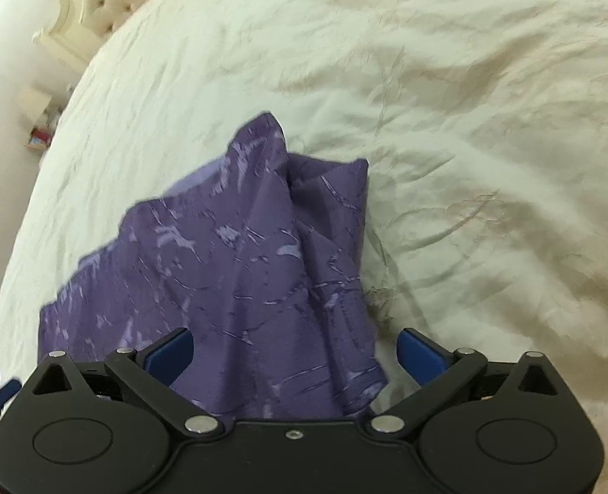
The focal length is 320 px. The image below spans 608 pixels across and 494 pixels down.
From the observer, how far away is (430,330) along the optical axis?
0.589 feet

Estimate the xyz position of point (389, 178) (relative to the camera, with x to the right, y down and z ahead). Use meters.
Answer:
(0.062, -0.050, 0.220)

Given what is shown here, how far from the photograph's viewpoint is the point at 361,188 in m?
0.209

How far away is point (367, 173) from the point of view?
217 millimetres

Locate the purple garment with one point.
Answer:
(229,256)

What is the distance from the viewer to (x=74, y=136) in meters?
0.730

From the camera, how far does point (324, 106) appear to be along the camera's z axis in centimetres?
27.6

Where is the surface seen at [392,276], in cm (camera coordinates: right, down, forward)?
(5.7, 1.9, 19.7)

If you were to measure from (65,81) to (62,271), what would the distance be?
1626 millimetres

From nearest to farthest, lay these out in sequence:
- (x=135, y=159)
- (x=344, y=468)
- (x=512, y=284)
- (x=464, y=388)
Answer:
(x=344, y=468) → (x=464, y=388) → (x=512, y=284) → (x=135, y=159)

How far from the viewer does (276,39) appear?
377 millimetres

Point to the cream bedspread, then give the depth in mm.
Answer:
(462, 150), 199 mm

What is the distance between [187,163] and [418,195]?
0.878 feet

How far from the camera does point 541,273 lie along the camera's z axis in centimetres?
15.1

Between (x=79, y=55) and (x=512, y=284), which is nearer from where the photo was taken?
(x=512, y=284)

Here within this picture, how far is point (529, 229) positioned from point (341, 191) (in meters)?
0.128

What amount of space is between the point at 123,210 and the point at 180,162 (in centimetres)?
11.4

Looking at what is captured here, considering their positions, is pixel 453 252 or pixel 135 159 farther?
pixel 135 159

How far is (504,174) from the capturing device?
0.583ft
